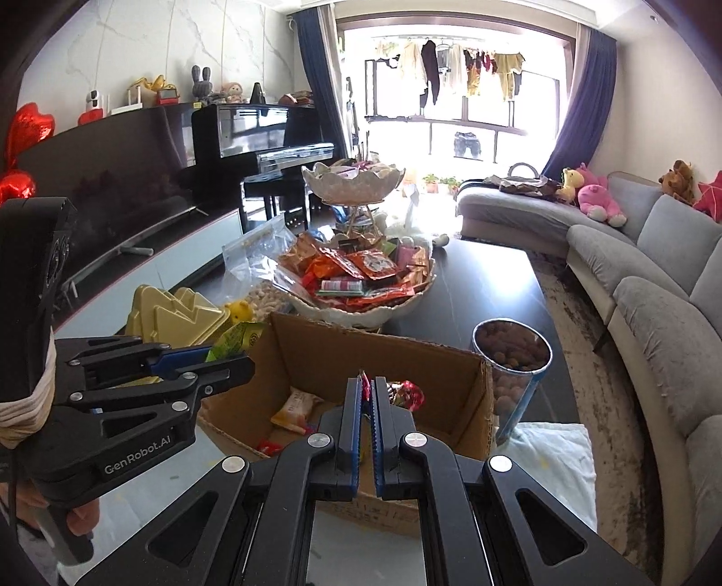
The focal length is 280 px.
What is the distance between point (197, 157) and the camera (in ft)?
4.421

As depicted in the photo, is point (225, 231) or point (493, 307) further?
point (225, 231)

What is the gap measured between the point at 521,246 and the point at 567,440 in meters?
1.577

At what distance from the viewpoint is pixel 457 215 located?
173.2cm

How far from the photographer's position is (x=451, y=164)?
3451mm

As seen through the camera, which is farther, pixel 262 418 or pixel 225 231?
pixel 225 231

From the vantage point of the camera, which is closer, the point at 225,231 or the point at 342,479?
the point at 342,479

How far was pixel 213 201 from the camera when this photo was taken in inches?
58.99

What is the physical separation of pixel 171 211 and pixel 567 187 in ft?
9.334

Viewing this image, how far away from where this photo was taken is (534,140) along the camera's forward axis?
259.7cm

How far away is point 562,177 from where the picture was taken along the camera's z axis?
1.690 meters

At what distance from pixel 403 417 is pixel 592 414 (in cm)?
105.7

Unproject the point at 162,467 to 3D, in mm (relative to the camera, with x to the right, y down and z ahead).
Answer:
(-276, 214, 258)

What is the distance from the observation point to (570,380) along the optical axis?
0.378 metres

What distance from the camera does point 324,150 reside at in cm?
203.7

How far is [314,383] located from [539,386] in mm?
353

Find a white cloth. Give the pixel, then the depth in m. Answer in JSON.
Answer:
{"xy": [551, 455], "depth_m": 0.266}

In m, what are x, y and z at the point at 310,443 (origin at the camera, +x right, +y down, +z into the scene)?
(-0.016, 0.039, 0.075)

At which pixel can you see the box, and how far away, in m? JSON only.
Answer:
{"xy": [361, 356], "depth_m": 0.279}
